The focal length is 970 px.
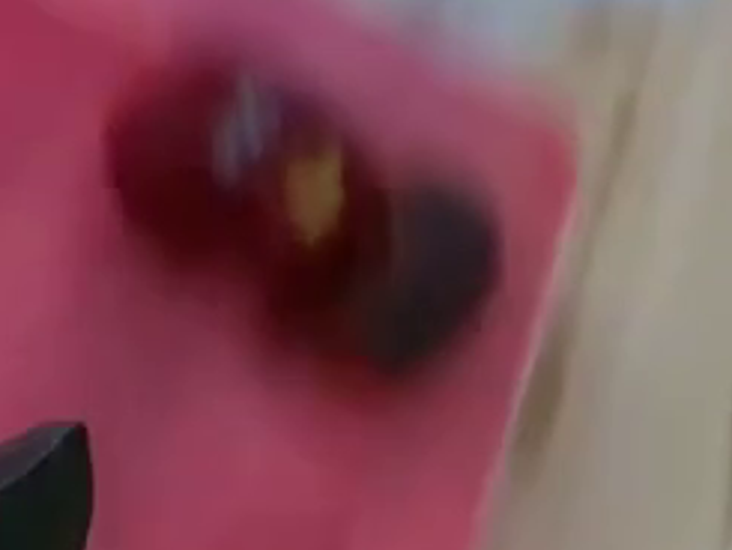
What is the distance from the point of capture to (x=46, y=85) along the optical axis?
323 millimetres

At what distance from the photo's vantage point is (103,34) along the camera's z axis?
334mm

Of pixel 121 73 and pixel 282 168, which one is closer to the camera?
pixel 282 168

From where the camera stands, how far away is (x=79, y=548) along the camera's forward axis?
104mm

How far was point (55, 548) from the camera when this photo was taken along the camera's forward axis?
9.6 centimetres

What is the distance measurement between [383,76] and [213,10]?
0.068 metres

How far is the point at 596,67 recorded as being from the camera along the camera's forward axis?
0.416 metres

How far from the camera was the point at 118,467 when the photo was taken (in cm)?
30.3

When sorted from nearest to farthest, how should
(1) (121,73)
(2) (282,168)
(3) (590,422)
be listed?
(2) (282,168) → (1) (121,73) → (3) (590,422)

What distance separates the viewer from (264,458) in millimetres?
321

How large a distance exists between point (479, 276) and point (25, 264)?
145 millimetres

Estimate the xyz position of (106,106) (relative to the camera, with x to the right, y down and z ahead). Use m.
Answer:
(-0.088, -0.057, 0.329)

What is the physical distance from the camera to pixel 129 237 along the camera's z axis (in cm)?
32.1

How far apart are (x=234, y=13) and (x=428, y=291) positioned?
131mm

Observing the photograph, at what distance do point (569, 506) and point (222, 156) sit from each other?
18.4 cm

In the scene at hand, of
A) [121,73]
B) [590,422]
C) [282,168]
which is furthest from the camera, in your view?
[590,422]

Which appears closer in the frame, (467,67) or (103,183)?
(103,183)

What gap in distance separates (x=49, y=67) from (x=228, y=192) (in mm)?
81

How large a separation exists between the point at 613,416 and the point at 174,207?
0.617 feet

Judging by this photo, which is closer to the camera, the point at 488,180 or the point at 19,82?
the point at 19,82

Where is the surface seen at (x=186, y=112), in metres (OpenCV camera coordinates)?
(-0.055, -0.050, 0.300)

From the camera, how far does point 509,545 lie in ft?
1.142

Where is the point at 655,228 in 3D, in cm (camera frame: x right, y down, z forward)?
(12.2, -1.9, 40.7)
